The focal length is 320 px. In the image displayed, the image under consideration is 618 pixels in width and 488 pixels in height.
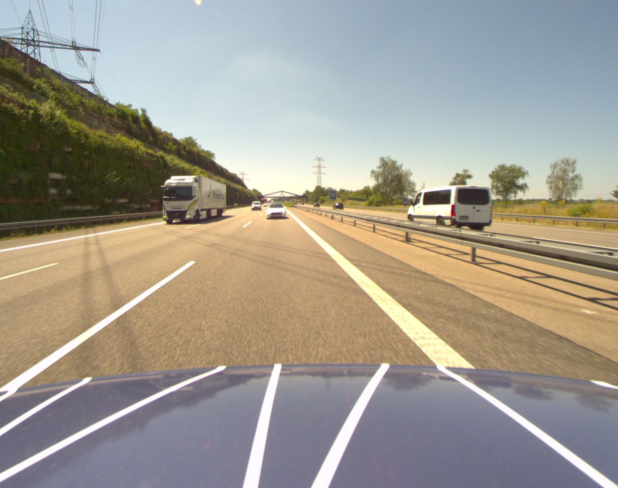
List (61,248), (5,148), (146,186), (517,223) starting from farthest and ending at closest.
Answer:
(146,186)
(5,148)
(517,223)
(61,248)

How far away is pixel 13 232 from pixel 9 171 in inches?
179

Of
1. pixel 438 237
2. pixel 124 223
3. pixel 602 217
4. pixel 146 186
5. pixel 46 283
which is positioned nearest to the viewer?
pixel 46 283

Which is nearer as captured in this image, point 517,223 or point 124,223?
point 517,223

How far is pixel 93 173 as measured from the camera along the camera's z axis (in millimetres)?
26576

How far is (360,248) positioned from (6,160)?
22.1m

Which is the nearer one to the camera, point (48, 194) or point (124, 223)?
point (48, 194)

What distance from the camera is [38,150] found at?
2029cm

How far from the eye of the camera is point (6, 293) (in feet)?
19.0

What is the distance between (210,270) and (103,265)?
3.36 meters

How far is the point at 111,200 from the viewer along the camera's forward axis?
95.0ft

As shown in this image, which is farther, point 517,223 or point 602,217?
point 602,217

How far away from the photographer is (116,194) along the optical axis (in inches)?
1176

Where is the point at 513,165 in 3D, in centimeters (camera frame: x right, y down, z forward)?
(4435, -1778, 7321)

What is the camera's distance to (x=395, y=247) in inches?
449

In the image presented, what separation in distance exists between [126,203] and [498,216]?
3386 centimetres

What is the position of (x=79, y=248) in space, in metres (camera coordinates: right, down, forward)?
(-9.00, 0.19, 11.64)

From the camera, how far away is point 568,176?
70.7 meters

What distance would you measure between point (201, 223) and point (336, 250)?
57.7 feet

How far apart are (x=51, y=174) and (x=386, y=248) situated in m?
24.5

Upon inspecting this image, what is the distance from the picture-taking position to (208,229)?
19549 millimetres

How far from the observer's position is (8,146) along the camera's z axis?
58.3ft

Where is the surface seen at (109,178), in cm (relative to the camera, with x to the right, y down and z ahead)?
(-1954, -635, 2855)
